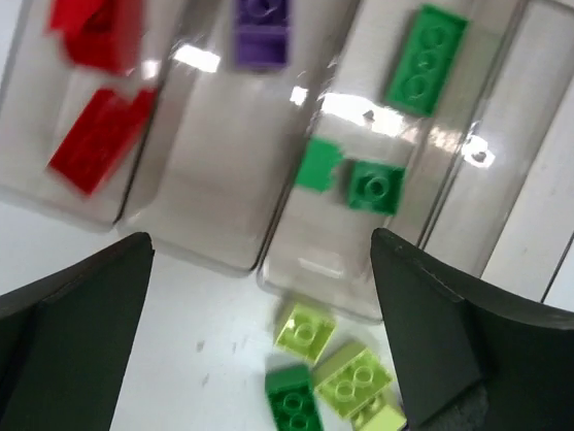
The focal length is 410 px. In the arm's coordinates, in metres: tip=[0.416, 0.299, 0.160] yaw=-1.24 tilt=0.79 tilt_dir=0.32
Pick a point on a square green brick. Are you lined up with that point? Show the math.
Square green brick: at (377, 183)
Spot straight below the gripper: (264, 199)
Error right in the picture ≈ 0.072 m
Error up in the picture ≈ 0.011 m
Picture right, in the arm's axes = (cos(yaw), sin(yaw)) = (cos(-1.24), sin(-1.24)) = (0.325, -0.946)
Picture up, in the arm's axes = (-sin(yaw), cos(yaw)) = (0.946, 0.325)
Move = error right × picture right + error up × picture up = 0.072 × (0.325, -0.946) + 0.011 × (0.946, 0.325) = (0.034, -0.065) m
Goal = tip + move = (0.416, 0.299) + (0.034, -0.065) = (0.450, 0.234) m
Distance to move = √(0.034² + (-0.065)²) = 0.073 m
Lined up (within 0.02 m)? 0.073 ≥ 0.02, so no
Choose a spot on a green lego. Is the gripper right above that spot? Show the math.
Green lego: at (413, 93)
Spot straight below the gripper: (264, 199)
Error right in the picture ≈ 0.095 m
Error up in the picture ≈ 0.069 m
Picture right, in the arm's axes = (cos(yaw), sin(yaw)) = (cos(-1.24), sin(-1.24)) = (0.325, -0.946)
Picture up, in the arm's axes = (-sin(yaw), cos(yaw)) = (0.946, 0.325)
Move = error right × picture right + error up × picture up = 0.095 × (0.325, -0.946) + 0.069 × (0.946, 0.325) = (0.096, -0.067) m
Goal = tip + move = (0.416, 0.299) + (0.096, -0.067) = (0.512, 0.232) m
Distance to move = √(0.096² + (-0.067)²) = 0.117 m
Lined up (within 0.02 m)? 0.117 ≥ 0.02, so no
